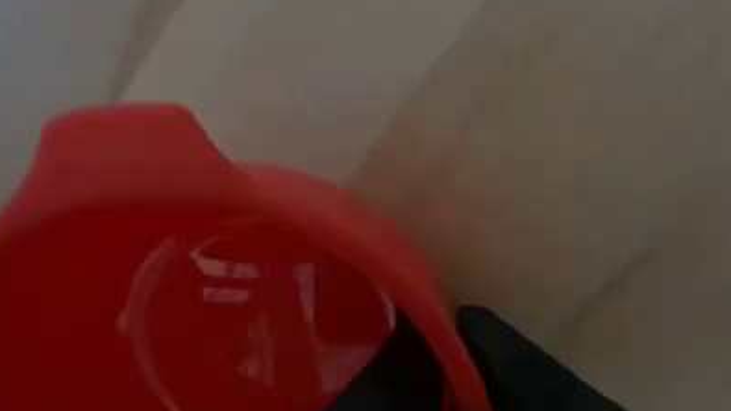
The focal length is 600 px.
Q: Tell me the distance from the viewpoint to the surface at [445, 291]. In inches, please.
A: 4.3in
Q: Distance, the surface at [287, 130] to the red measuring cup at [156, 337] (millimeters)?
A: 50mm
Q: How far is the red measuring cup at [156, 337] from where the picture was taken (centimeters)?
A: 12.1cm
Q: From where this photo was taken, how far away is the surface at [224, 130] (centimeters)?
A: 11.8cm
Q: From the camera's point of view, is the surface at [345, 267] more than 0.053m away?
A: yep
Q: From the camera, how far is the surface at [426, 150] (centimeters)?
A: 10.7cm
